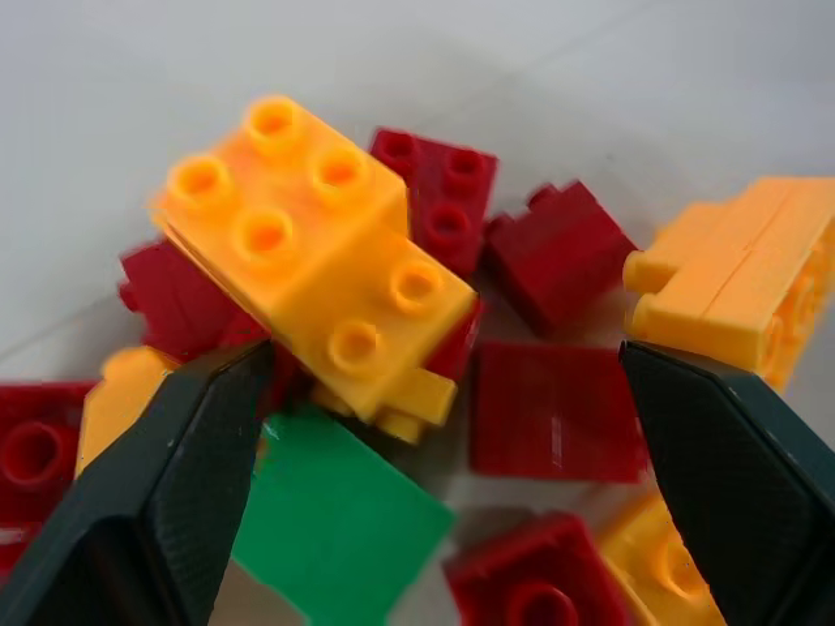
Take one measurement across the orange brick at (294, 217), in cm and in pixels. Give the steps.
True size ≈ 5.5 cm
Edges: (219, 146), (432, 349)
Size in the image = √((432 - 219)² + (349 - 146)²) = 294 px
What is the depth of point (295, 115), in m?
0.094
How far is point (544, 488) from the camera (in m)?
0.118
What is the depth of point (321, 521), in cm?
9.8
